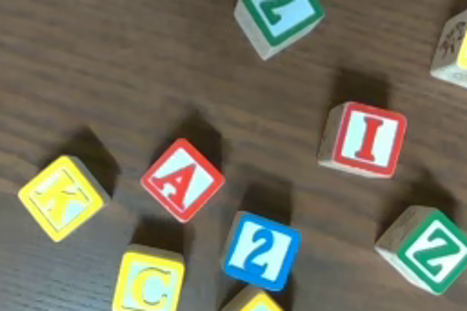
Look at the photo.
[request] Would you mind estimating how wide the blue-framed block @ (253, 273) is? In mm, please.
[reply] Somewhere near 32 millimeters.
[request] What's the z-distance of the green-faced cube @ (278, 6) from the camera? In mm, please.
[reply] Around 273 millimeters.
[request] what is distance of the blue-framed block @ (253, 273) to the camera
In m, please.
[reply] About 0.276 meters.
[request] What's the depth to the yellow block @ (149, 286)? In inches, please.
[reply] Depth: 10.9 inches.
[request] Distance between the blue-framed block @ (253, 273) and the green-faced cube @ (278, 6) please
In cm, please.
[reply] Estimated: 12.5 centimeters.
